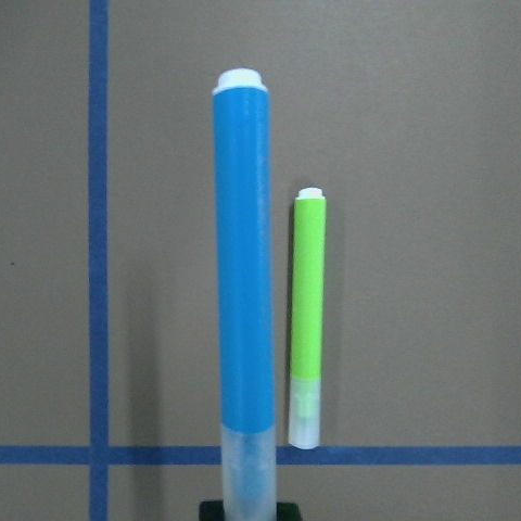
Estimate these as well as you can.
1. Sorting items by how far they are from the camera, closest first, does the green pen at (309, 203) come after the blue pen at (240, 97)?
yes
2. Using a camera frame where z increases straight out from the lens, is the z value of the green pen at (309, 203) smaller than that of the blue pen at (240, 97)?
no
